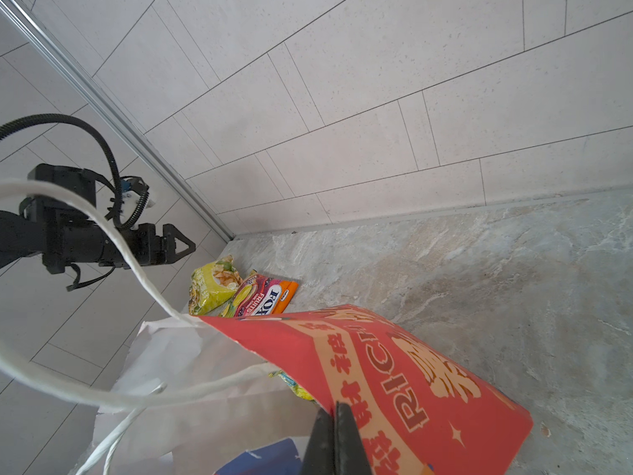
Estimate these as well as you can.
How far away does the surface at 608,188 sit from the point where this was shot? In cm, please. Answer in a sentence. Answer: In camera coordinates, the surface at 608,188 has a depth of 38.5 centimeters.
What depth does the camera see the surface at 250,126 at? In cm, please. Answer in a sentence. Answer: The surface at 250,126 is at a depth of 59.7 centimeters.
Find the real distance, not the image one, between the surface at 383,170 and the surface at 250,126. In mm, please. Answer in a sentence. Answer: The real-world distance between the surface at 383,170 and the surface at 250,126 is approximately 282 millimeters.
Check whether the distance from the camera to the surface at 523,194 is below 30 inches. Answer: Yes
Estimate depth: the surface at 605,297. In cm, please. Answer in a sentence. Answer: The surface at 605,297 has a depth from the camera of 28.8 centimeters.
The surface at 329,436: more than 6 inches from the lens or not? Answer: No
